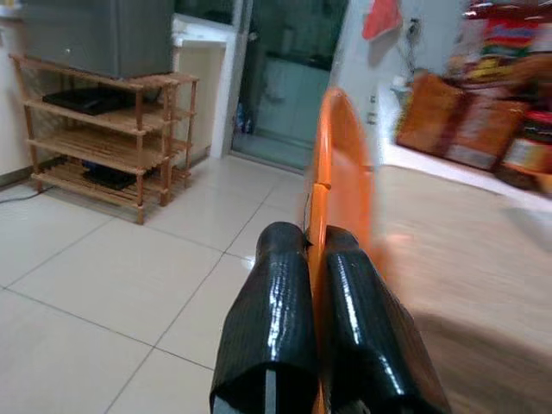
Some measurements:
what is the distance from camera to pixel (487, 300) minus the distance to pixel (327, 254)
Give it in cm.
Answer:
roughly 15.1 cm
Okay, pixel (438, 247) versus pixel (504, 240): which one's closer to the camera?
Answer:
pixel (438, 247)
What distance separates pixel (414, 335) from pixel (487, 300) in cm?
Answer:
roughly 20.2 cm
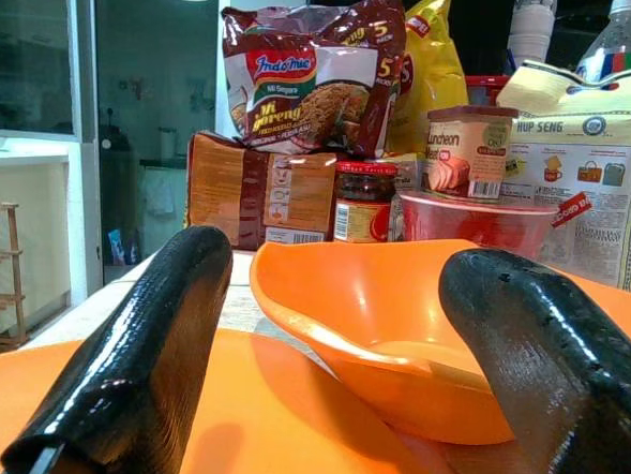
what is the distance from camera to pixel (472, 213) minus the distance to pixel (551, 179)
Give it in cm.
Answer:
roughly -9.6 cm
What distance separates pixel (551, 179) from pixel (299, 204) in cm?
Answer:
roughly 25.5 cm
